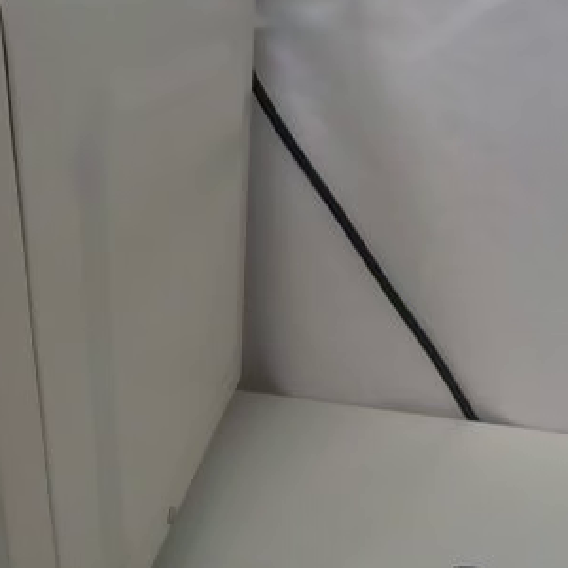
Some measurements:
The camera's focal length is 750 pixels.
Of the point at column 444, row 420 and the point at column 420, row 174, the point at column 420, row 174 is higher.
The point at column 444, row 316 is 7.2 cm above the table.
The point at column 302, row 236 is 11.4 cm above the table.
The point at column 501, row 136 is 18.3 cm above the table.
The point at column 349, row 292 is 8.0 cm above the table.
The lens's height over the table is 25.0 cm.
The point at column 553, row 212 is 14.4 cm above the table.
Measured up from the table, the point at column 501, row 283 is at 9.9 cm.
